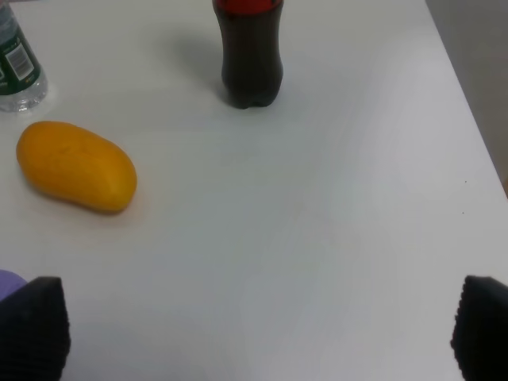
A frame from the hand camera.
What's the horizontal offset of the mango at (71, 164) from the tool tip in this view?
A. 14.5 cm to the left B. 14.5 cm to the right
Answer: A.
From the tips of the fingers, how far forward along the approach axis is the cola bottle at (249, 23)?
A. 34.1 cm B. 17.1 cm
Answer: A.
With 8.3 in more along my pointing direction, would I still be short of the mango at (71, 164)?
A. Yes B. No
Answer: A.
